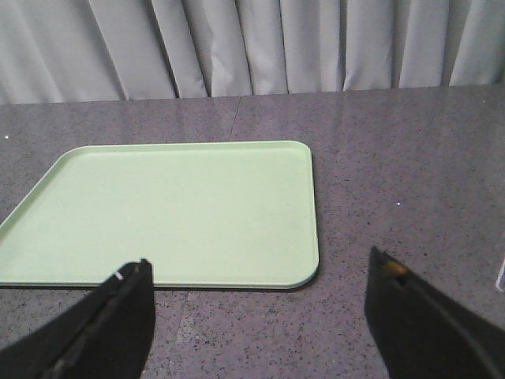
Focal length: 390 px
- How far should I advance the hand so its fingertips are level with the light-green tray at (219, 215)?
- 12.7 in
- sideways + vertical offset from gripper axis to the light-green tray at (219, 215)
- 1.6 in left, 5.2 in down
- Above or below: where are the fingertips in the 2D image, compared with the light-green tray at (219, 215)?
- below
